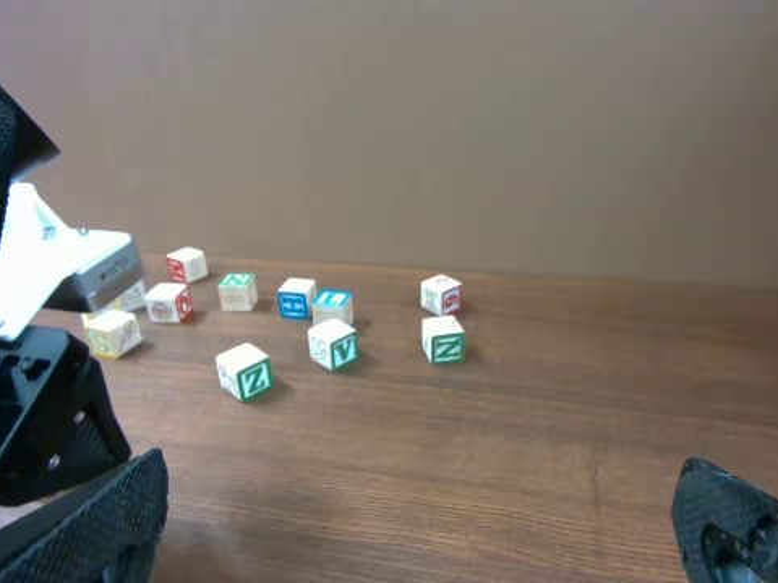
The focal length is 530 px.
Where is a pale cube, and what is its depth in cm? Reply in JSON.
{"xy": [243, 363], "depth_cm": 40.5}
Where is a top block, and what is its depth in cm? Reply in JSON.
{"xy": [438, 290], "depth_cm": 52.6}
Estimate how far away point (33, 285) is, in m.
0.225
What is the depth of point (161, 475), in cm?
9.5
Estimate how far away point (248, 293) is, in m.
0.538
